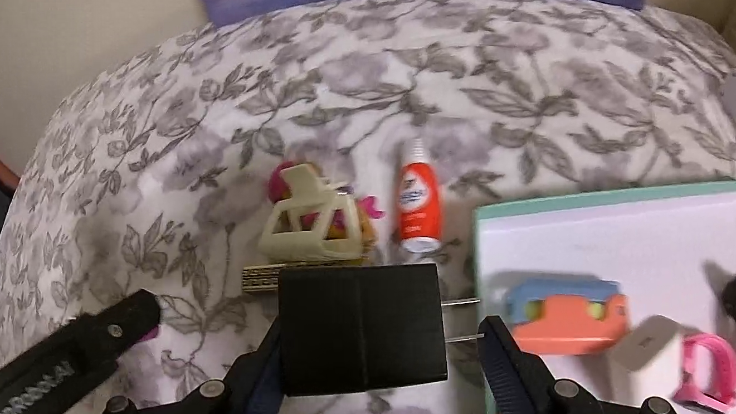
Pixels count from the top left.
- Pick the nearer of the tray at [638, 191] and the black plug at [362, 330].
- The black plug.
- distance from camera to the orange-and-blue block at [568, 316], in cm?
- 15.6 cm.
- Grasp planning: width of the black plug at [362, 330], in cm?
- 4.9 cm.
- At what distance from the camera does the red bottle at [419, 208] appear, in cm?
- 19.7 cm.
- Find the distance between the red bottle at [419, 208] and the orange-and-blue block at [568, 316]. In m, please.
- 0.103 m.
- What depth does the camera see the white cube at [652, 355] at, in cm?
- 11.9 cm.
